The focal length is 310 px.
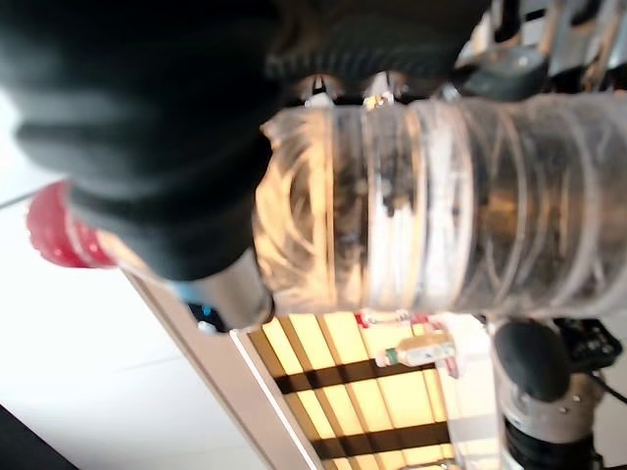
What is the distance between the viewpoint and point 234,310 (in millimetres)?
111

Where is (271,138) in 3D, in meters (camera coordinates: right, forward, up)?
(-0.008, 0.095, 0.034)

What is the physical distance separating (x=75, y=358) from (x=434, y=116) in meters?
1.14

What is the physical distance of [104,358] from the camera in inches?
36.02

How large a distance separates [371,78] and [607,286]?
3.90 inches

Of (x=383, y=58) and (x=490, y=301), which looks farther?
(x=490, y=301)

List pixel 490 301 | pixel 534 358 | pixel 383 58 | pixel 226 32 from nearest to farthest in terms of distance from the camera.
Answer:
pixel 226 32 < pixel 383 58 < pixel 490 301 < pixel 534 358

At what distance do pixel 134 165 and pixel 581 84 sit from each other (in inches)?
6.52

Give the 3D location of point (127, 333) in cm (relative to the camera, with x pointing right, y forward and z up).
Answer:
(-47.8, 87.0, -23.3)

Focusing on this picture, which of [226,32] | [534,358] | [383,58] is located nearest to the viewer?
[226,32]

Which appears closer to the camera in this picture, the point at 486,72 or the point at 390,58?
the point at 390,58

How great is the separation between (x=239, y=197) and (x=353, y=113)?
56mm

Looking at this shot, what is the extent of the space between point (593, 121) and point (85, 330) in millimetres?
1075

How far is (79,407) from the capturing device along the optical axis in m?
1.01

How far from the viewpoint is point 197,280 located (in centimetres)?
9.4

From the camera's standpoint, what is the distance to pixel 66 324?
2.858 ft

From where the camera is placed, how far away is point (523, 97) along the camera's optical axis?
11.7 cm

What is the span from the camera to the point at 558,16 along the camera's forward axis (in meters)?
0.12

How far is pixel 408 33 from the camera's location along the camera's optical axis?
0.07m

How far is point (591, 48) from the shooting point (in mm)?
116

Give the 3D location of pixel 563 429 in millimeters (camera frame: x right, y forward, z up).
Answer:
(207, 241, -140)

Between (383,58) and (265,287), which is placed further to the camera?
(265,287)

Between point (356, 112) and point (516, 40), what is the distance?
0.296 feet
